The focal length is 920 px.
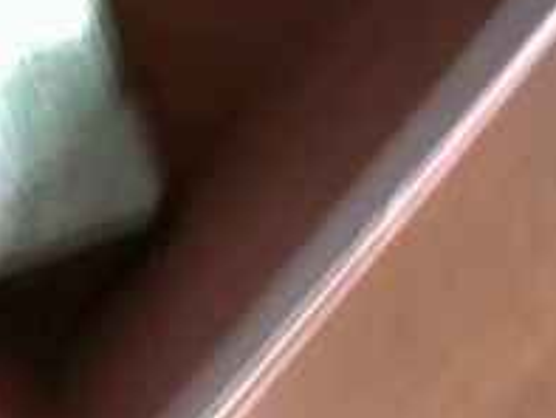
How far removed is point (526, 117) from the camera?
0.785ft

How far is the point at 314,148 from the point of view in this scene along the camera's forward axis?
0.539 feet

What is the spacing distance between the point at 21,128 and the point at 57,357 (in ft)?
0.23

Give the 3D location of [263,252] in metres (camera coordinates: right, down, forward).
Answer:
(-0.003, 0.007, 0.155)

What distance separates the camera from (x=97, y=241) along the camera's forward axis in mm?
220

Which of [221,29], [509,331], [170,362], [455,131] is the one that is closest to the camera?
[455,131]

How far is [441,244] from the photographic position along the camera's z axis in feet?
0.81

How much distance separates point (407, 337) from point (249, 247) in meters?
0.10

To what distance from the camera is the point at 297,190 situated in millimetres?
158

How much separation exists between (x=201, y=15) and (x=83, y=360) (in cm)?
8.3

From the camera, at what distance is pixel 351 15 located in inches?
7.56

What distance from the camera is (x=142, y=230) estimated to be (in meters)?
0.22

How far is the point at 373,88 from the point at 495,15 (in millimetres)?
28

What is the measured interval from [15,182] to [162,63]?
0.05 meters

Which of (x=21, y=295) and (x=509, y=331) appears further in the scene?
(x=509, y=331)

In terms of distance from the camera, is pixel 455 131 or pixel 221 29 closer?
pixel 455 131

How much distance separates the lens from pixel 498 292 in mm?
255

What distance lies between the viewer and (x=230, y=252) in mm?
168

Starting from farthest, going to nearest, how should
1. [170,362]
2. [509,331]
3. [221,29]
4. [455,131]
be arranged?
[509,331]
[221,29]
[170,362]
[455,131]

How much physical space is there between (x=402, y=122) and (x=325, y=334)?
11.8cm

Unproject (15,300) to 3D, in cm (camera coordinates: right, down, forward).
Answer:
(-6.5, 2.3, 22.1)

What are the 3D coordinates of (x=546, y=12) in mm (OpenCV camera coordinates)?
(33, -25, 133)

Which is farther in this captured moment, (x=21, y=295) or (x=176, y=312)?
(x=21, y=295)
